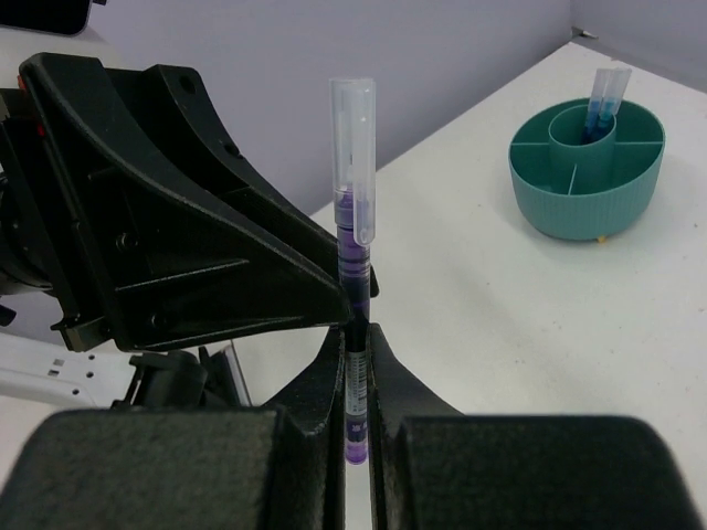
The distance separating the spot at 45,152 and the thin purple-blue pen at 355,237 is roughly 11 cm.
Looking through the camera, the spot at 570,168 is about 45 cm away.
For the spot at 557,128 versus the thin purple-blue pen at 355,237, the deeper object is the spot at 557,128.
